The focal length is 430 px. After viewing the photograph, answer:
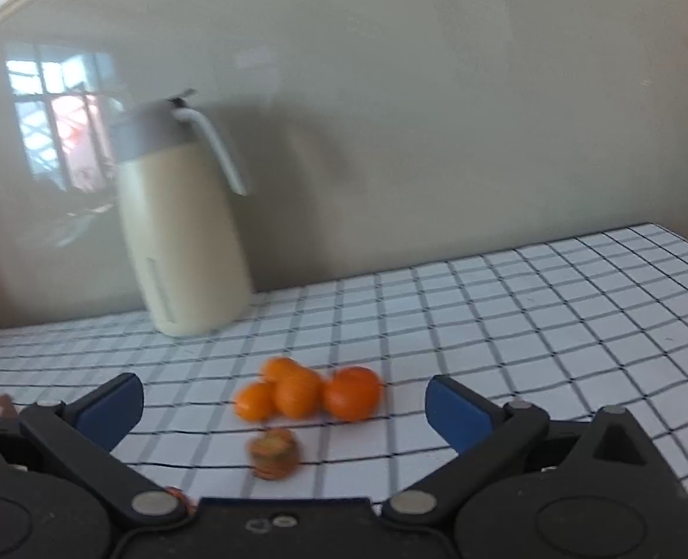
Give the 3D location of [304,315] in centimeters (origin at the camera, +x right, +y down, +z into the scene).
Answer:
(-4.5, 4.0, 49.3)

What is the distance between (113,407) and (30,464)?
3.5 cm

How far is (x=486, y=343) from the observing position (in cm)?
36.6

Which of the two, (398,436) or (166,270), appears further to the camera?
(166,270)

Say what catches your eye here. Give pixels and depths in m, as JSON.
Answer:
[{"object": "brown fruit", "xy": [274, 454], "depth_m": 0.258}]

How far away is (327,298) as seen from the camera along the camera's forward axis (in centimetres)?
52.3

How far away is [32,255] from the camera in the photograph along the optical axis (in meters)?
0.610

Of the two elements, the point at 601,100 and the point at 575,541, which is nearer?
the point at 575,541

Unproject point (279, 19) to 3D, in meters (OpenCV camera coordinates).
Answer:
(-0.073, -0.331, 0.483)

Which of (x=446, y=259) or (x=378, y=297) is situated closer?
(x=378, y=297)

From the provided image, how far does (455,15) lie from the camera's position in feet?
1.553

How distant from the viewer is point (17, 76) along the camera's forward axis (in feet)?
1.649

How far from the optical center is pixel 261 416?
12.48 inches

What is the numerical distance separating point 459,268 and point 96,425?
18.94 inches

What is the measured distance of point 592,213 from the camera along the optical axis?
55.1cm

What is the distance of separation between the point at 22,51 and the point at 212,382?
0.611 metres

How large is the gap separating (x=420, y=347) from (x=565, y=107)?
39.0 centimetres

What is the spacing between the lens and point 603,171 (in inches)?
20.87
